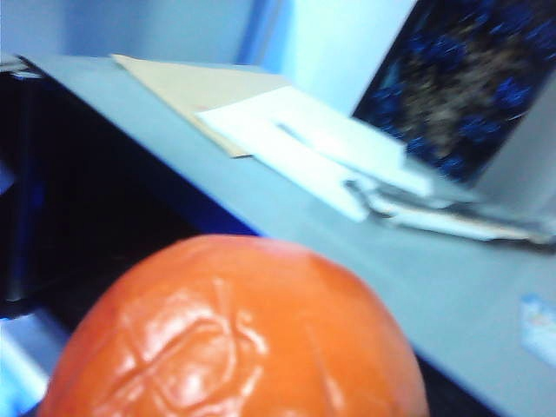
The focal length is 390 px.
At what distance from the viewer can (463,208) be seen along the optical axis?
331 millimetres

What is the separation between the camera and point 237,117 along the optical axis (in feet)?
1.01

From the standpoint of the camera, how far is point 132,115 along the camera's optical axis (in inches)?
9.73

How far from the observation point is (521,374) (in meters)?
0.19

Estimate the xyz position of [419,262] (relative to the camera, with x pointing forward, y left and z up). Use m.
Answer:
(0.241, -0.083, -0.034)

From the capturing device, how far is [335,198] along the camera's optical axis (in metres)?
0.26

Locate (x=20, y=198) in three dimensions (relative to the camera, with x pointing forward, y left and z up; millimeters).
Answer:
(267, 177, 6)

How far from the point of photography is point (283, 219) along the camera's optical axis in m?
0.22

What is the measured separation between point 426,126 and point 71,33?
485 millimetres

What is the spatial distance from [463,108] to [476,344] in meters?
0.45

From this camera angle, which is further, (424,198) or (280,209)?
(424,198)

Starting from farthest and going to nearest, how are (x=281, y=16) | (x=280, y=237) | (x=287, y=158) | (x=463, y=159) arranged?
(x=281, y=16), (x=463, y=159), (x=287, y=158), (x=280, y=237)

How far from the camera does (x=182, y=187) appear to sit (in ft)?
0.72

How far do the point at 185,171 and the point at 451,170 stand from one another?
45.5cm

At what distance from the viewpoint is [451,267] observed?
25.3cm

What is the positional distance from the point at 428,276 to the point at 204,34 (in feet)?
1.92

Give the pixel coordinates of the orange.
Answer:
(235, 334)

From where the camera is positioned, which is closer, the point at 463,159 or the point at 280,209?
the point at 280,209
